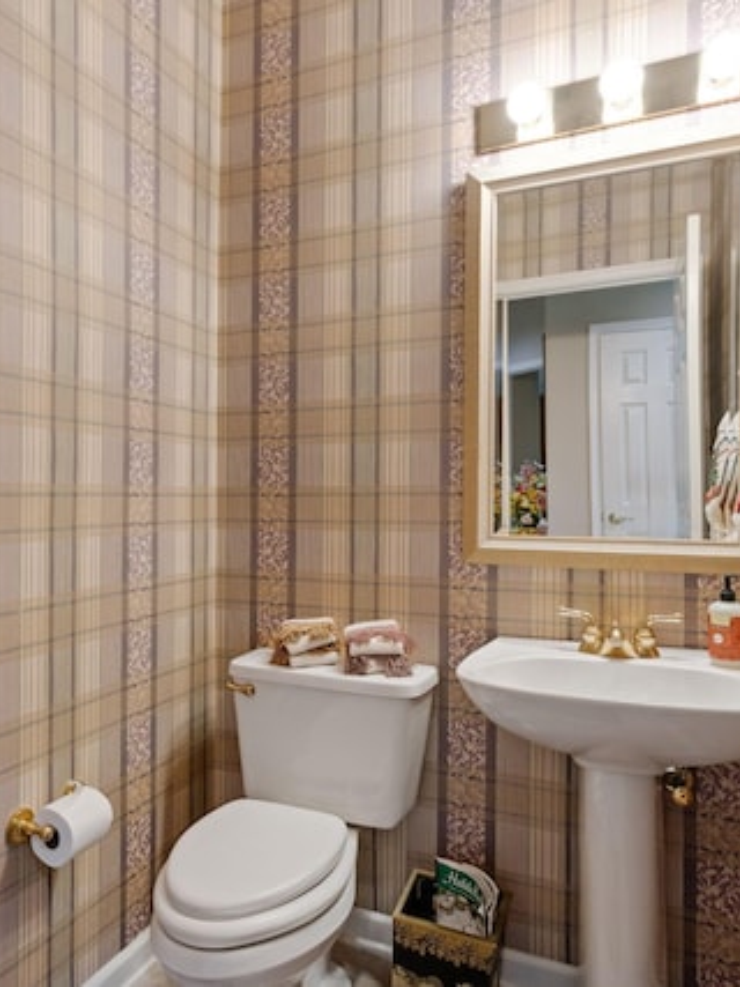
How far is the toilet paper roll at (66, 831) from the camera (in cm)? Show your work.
Opposite edges: (32, 852), (108, 797)
Physical span ≈ 17.8 cm
Span in pixels = √((108 − 32)² + (852 − 797)²) = 94 px
Focal length ≈ 720 px
Distance from the camera = focal length × physical span ÷ span in pixels = 720 × 17.8 ÷ 94 = 136.3 cm
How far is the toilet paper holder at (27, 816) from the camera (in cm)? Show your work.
Opposite edges: (6, 842), (79, 784)
Physical span ≈ 17.8 cm
Span in pixels = √((79 − 6)² + (842 − 784)²) = 93 px
Distance from the camera = focal length × physical span ÷ span in pixels = 720 × 17.8 ÷ 93 = 137.8 cm
